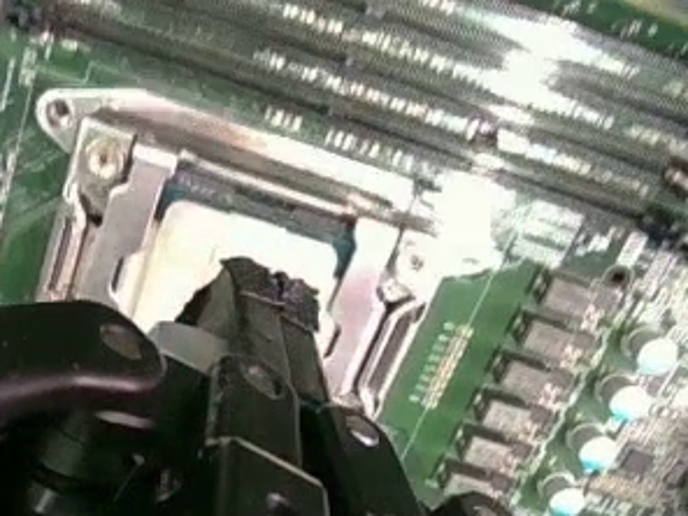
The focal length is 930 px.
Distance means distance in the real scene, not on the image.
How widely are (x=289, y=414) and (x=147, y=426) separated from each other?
0.067ft

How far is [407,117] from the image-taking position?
197 mm

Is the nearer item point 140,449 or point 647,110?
point 140,449

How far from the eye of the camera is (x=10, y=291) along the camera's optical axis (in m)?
0.206

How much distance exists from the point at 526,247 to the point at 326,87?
56mm

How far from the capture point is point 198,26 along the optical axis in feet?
0.615

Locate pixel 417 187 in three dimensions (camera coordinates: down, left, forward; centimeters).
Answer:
(-1.4, -1.5, 20.2)

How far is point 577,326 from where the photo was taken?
0.215m

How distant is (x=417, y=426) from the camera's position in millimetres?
223

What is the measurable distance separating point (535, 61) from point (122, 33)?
0.082 meters

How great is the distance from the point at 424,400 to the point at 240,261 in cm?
8.2

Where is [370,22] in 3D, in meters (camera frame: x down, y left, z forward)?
(-0.045, -0.004, 0.190)

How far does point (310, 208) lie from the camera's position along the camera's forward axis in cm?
20.0

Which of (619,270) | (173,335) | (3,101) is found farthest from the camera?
(619,270)

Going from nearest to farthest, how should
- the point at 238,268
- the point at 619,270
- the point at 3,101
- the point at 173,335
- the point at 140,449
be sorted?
1. the point at 140,449
2. the point at 173,335
3. the point at 238,268
4. the point at 3,101
5. the point at 619,270

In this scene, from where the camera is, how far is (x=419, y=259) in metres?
0.206

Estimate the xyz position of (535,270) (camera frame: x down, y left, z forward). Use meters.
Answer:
(0.003, -0.041, 0.212)

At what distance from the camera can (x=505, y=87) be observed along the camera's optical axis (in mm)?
196

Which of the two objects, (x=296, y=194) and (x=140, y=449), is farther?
(x=296, y=194)

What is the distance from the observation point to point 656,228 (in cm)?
20.4

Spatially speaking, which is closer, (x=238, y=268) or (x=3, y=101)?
(x=238, y=268)

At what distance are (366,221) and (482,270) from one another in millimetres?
29

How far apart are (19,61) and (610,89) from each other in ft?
0.390
